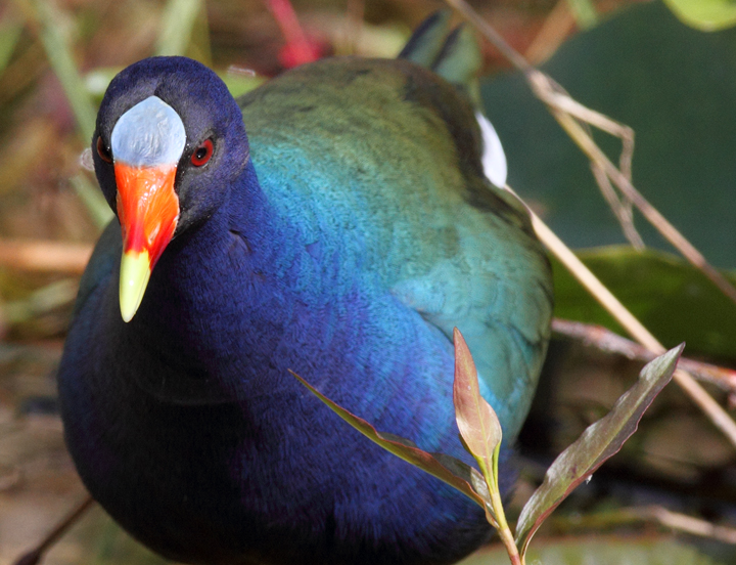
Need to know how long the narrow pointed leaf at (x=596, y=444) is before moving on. 2.0 inches
